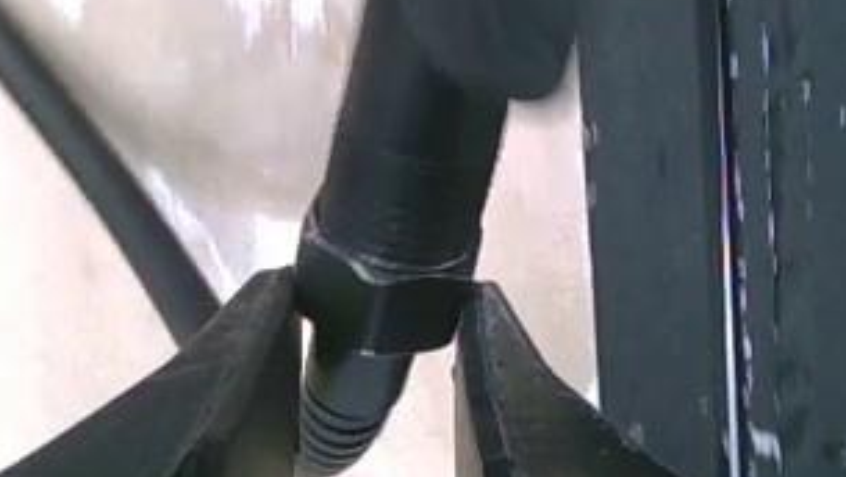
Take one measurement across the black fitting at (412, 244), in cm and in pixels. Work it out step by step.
Actual size ≈ 2.1 cm
Opposite edges: (310, 217), (476, 262)
Size in the image = √((476 − 310)² + (262 − 217)²) = 172 px
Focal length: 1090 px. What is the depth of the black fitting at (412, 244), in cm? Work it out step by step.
Distance from the camera = focal length × actual size / size in the image = 1090 × 2.1 / 172 = 13.3 cm
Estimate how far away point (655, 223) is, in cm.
30.8
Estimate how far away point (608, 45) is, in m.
0.30
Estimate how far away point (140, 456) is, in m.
0.08
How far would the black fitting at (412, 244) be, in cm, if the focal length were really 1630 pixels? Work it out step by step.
Distance from the camera = focal length × actual size / size in the image = 1630 × 2.1 / 172 = 19.9 cm
